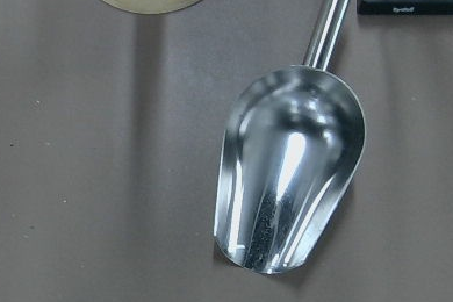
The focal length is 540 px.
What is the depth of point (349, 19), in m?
0.442
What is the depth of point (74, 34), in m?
0.465
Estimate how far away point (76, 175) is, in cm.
43.6
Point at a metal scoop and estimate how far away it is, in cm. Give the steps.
Position in the image: (289, 185)
Opposite edges: (244, 91), (365, 131)
Size in pixels = sqrt((365 - 244)**2 + (131 - 91)**2) = 127 px
Real size ~ 9.0 cm
Distance from the camera = focal length * real size / size in pixels = 540 * 9.0 / 127 = 38.3 cm
